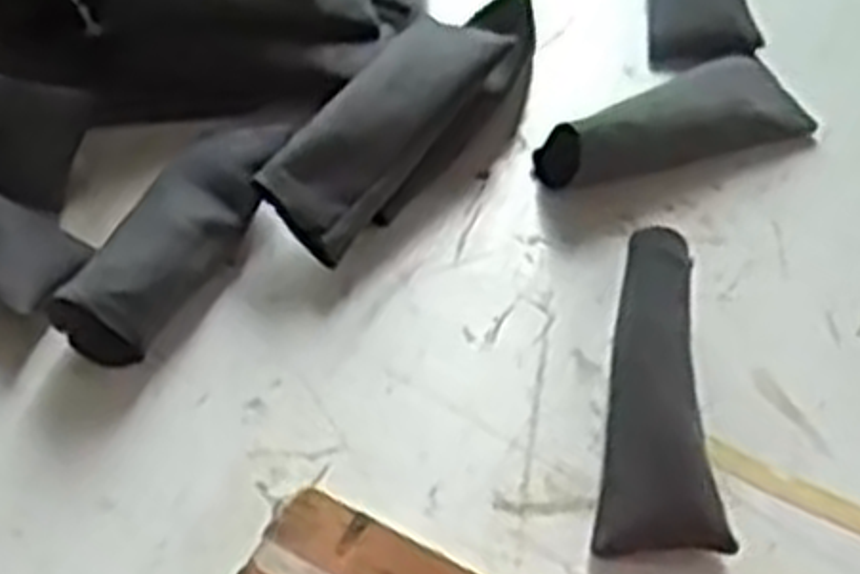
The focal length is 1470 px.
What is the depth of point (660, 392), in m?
0.45
